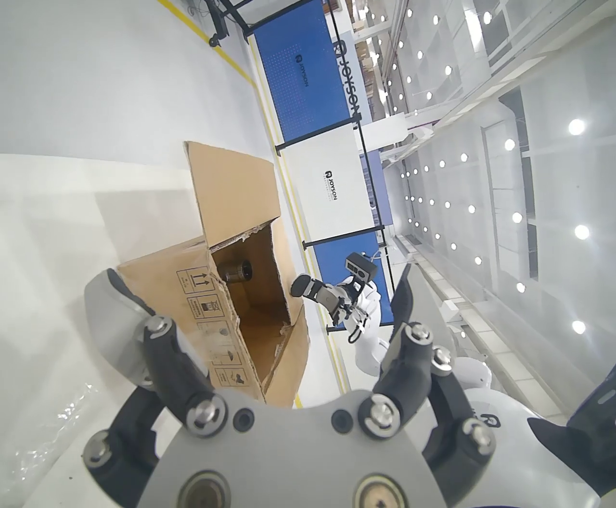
Operator: How much distance separates the camera from the surface at (92, 58)? I need it in meters. Reply in plain English.
Robot: Looking through the camera, the surface at (92, 58) is about 0.92 m away.
Operator: Judging by depth only, is the surface at (313, 29) nearer to the viewer than the surface at (156, 63)?
Robot: no
Operator: Compute the norm of the vector from the surface at (410, 91) to the surface at (156, 63). I need it in meters. Reply in plain English.
Robot: The distance from the surface at (410, 91) to the surface at (156, 63) is 6.48 m.
